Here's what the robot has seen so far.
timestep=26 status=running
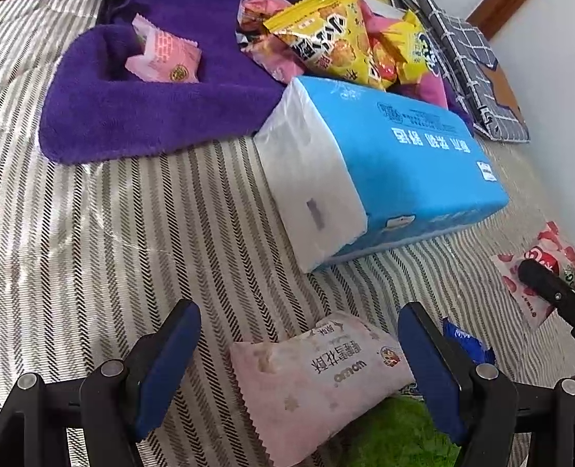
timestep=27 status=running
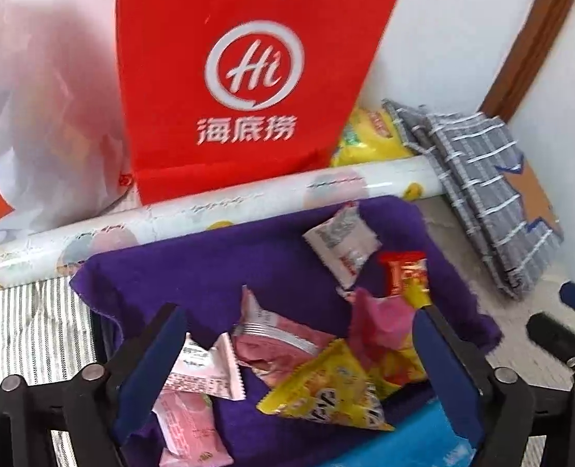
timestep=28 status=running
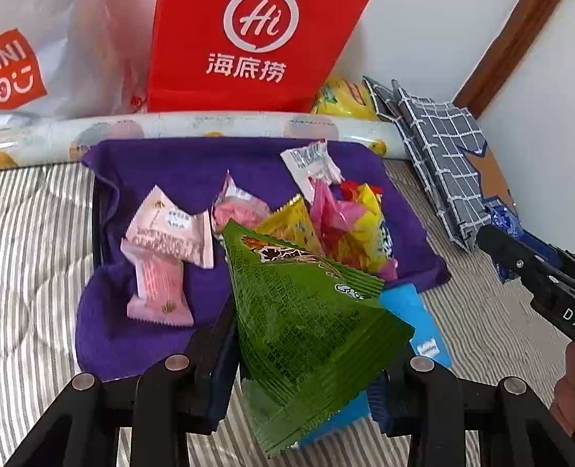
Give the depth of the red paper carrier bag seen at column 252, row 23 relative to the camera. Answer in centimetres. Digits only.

29.4

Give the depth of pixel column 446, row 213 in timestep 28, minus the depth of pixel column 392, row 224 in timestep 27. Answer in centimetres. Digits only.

8.1

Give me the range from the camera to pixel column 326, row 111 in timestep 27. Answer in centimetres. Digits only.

30.5

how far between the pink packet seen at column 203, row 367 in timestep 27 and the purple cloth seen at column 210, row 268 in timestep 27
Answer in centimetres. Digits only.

9.9

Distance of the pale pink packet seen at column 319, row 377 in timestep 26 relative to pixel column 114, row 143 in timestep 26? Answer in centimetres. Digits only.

13.9

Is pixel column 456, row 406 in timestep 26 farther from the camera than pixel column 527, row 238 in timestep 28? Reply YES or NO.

NO.

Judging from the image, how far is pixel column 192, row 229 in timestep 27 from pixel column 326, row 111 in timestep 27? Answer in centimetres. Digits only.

17.4

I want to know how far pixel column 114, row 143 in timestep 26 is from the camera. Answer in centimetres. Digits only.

13.6

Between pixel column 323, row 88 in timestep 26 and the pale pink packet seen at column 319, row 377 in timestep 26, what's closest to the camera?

pale pink packet seen at column 319, row 377 in timestep 26

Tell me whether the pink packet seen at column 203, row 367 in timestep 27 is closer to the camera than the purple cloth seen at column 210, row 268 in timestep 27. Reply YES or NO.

YES.

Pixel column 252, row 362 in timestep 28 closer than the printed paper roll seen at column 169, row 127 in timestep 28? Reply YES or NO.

YES.

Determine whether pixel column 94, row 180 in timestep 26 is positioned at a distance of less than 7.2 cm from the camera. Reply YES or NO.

NO.

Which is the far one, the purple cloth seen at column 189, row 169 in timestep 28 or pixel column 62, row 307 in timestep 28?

purple cloth seen at column 189, row 169 in timestep 28

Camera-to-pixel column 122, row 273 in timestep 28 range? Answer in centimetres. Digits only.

21.9

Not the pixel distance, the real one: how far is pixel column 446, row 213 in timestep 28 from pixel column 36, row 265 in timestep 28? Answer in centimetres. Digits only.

50.8

